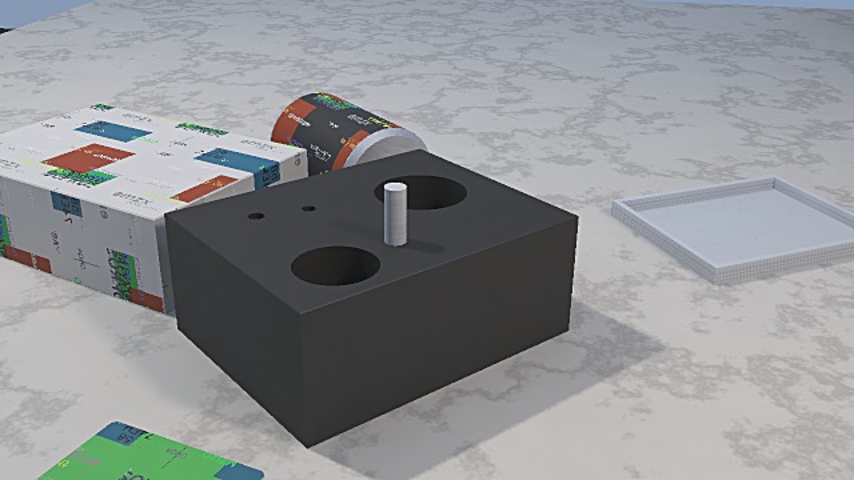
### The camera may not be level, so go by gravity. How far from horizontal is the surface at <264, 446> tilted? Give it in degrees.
0°.

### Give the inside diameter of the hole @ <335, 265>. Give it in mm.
42 millimeters.

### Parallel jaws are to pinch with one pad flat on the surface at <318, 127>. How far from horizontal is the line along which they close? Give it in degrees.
50°.

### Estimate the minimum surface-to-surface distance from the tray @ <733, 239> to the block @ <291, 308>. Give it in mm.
113 millimeters.

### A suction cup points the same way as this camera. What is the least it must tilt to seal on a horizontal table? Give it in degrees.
65°.

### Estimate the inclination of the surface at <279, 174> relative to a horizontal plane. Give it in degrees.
90°.

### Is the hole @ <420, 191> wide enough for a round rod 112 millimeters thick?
No.

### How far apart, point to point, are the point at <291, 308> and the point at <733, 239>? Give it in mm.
352 millimeters.

